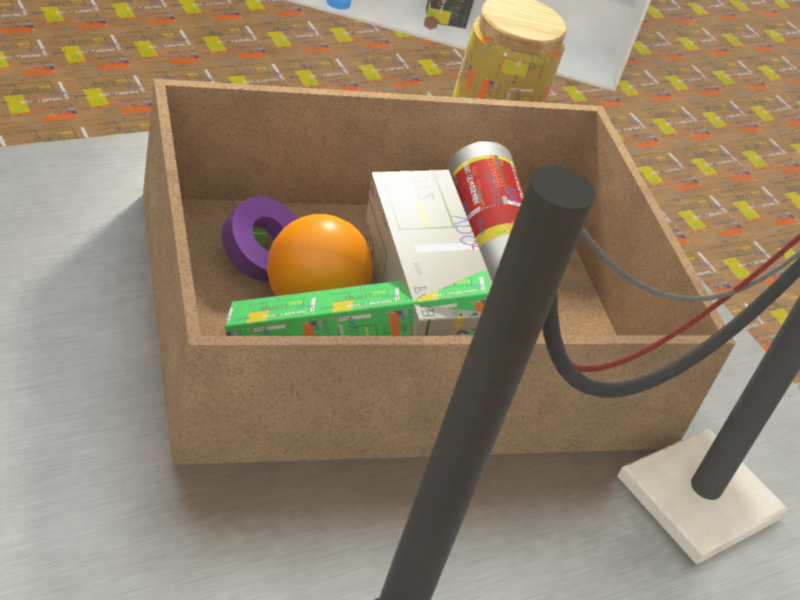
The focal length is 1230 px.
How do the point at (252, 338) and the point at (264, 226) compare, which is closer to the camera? That's the point at (252, 338).
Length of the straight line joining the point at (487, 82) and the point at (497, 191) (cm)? Straight line: 18.4 cm.
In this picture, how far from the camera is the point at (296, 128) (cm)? 104.5 cm from the camera.
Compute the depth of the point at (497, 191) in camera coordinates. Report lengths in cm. Close to 99.1 cm.
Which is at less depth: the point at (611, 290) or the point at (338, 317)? Going with the point at (338, 317).
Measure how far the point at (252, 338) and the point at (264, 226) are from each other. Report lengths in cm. It comes to 24.8 cm.
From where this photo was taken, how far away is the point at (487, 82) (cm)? The camera is 113.6 cm from the point at (487, 82).
